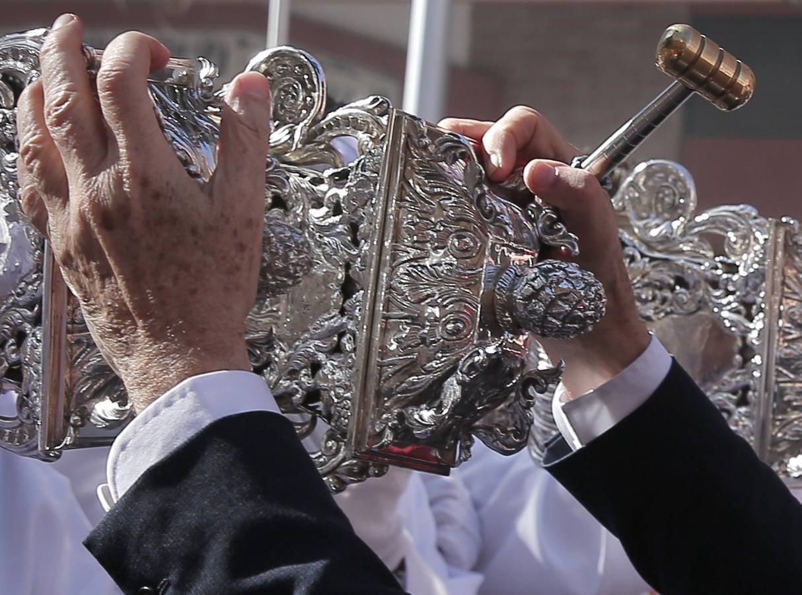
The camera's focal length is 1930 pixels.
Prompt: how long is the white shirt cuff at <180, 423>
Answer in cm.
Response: Roughly 9.5cm at its longest.

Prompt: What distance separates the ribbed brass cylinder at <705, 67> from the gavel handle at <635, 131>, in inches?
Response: It comes to 3.5in.

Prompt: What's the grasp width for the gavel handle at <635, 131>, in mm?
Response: I'd put it at 14mm.

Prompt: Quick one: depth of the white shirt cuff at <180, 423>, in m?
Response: That's 0.934m.

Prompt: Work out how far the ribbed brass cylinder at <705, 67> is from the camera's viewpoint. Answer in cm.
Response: Depth: 100.2cm.

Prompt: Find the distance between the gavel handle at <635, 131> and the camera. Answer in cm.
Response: Its depth is about 108.2cm.

